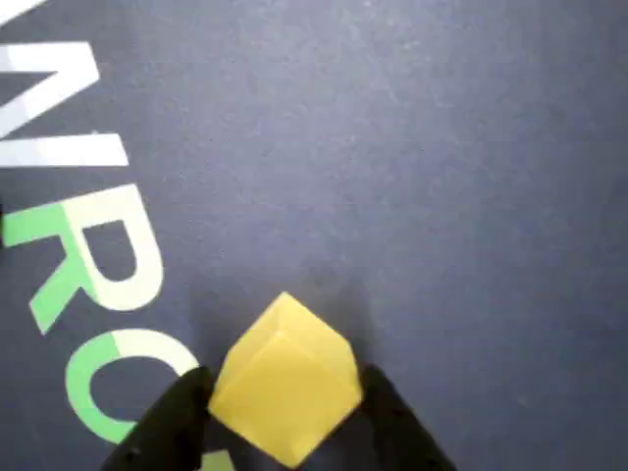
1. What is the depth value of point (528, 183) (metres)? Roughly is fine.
0.10 m
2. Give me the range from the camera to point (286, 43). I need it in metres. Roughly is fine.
0.09 m
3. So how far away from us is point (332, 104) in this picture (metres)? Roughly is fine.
0.10 m
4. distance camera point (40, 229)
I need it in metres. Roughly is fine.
0.10 m
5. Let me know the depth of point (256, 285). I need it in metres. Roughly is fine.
0.11 m
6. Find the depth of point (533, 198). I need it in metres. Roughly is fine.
0.10 m
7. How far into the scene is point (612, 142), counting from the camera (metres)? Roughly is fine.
0.10 m
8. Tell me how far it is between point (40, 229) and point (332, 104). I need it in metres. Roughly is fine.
0.09 m
